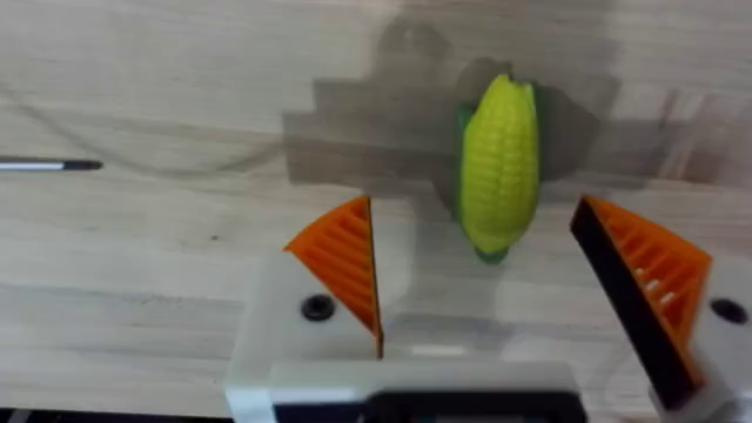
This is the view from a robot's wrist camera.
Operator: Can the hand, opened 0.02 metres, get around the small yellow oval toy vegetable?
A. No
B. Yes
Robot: A
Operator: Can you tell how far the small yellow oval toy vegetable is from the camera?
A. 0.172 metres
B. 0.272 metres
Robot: A
